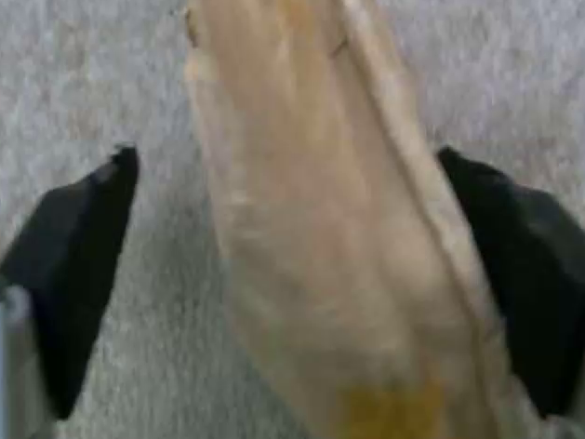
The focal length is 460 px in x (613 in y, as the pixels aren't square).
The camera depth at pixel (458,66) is 153 millimetres.
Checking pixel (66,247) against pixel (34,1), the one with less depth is pixel (66,247).
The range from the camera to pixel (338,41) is 133 millimetres.
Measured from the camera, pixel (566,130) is 147 millimetres away.
